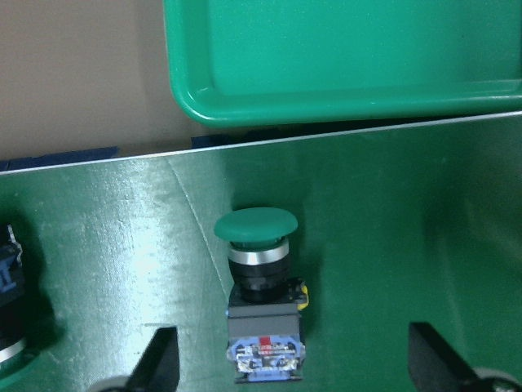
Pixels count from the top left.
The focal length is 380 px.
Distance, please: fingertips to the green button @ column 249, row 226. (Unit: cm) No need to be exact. Around 5 centimeters to the green button @ column 249, row 226.
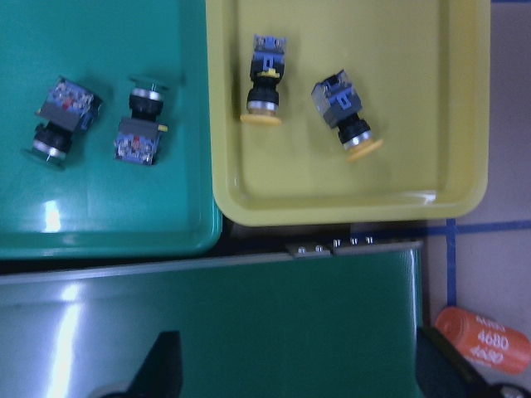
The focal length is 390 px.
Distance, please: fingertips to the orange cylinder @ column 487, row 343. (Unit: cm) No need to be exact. Around 31 centimeters to the orange cylinder @ column 487, row 343.
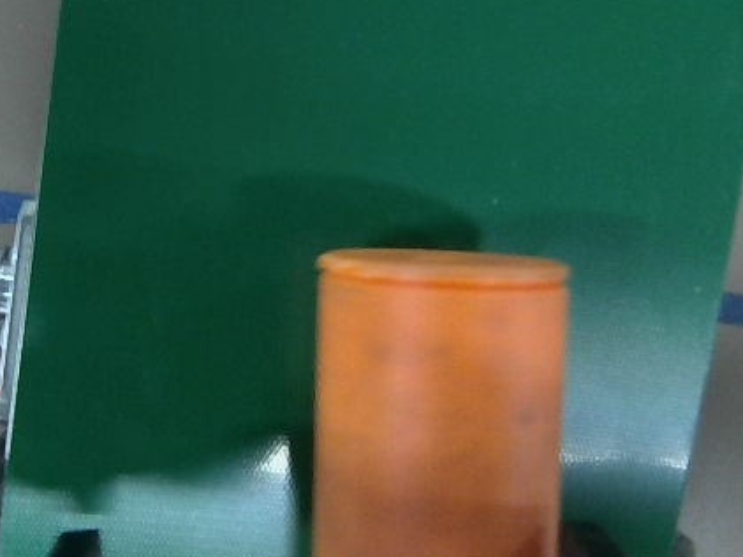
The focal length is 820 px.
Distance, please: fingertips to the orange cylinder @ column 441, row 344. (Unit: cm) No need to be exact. Around 5 centimeters to the orange cylinder @ column 441, row 344.
